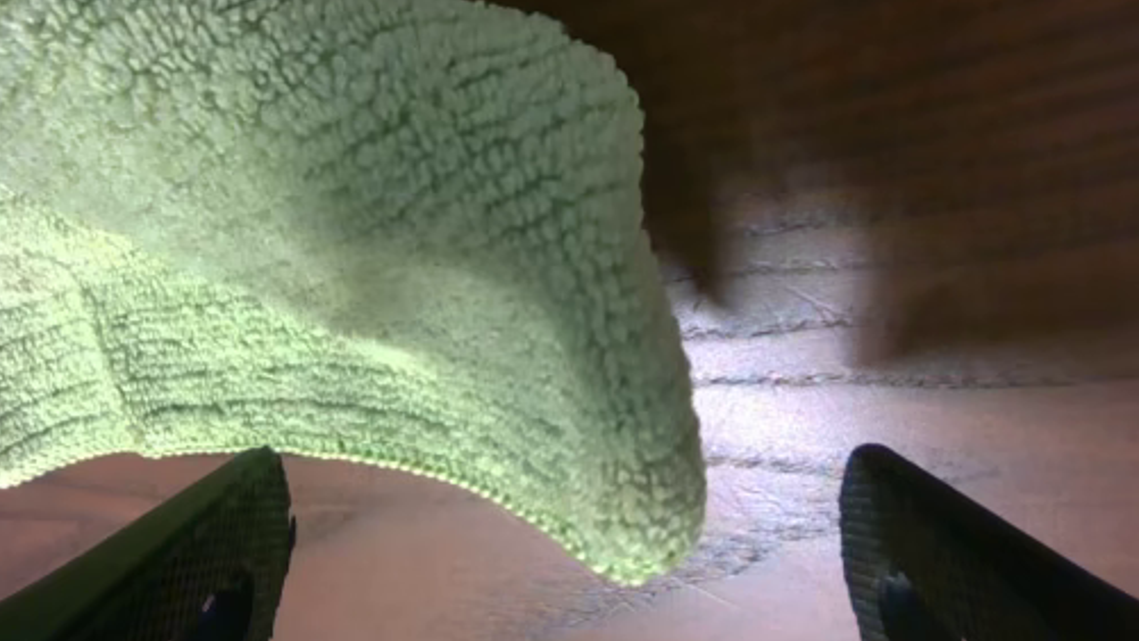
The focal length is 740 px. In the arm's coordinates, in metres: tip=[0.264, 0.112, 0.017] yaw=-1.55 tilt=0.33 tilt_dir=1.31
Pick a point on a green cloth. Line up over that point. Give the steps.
Green cloth: at (239, 207)
Going straight down, the gripper lands at: (557, 498)
Gap right in the picture ≈ -0.037 m
Gap up in the picture ≈ 0.038 m
Picture right, in the arm's axes = (cos(yaw), sin(yaw)) = (cos(-1.55), sin(-1.55)) = (0.021, -1.000)
Picture up, in the arm's axes = (-sin(yaw), cos(yaw)) = (1.000, 0.021)
Move = gap right * picture right + gap up * picture up = -0.037 * (0.021, -1.000) + 0.038 * (1.000, 0.021) = (0.037, 0.038) m
Goal = tip + move = (0.264, 0.112) + (0.037, 0.038) = (0.301, 0.150) m
Distance to move = sqrt(0.037^2 + 0.038^2) = 0.053 m
Lined up already (within 0.02 m)? 0.053 >= 0.02, so no
